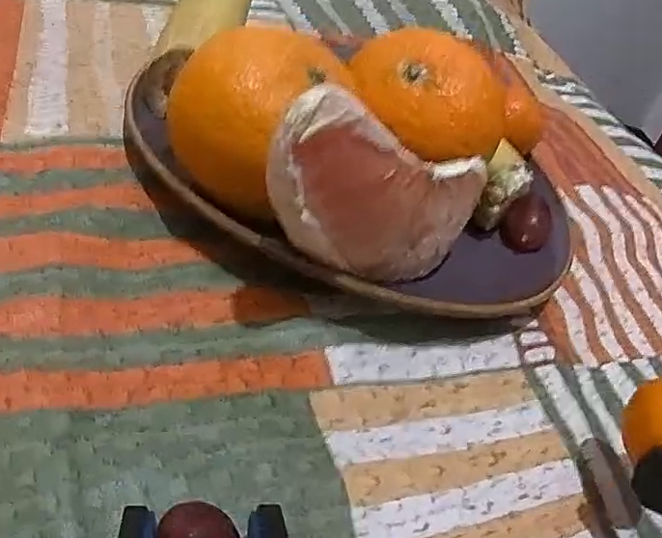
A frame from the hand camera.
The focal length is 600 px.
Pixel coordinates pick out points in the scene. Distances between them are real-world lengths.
### Measure how far the spot at (220, 413) and the spot at (391, 49) are from each other.
~14.1 centimetres

### Estimate how far from the lens the striped patchwork cloth at (109, 371) is.
~14.8 centimetres

### The spot at (288, 62) or the spot at (619, 212): which one is nearer the camera?
the spot at (288, 62)

### How far from the spot at (288, 62) is the spot at (60, 410)?
~11.8 centimetres

### What depth would a depth sensor at the camera report for the spot at (220, 413)?
~15.0 centimetres

### How far from the camera would you say the spot at (22, 490) is?
~11.6 centimetres

### The spot at (354, 492) and the spot at (391, 49): which is further from the camera?
the spot at (391, 49)

### How far would I have to move to get from the striped patchwork cloth at (109, 371) to the spot at (619, 212) in a straight line?
~28.3 centimetres

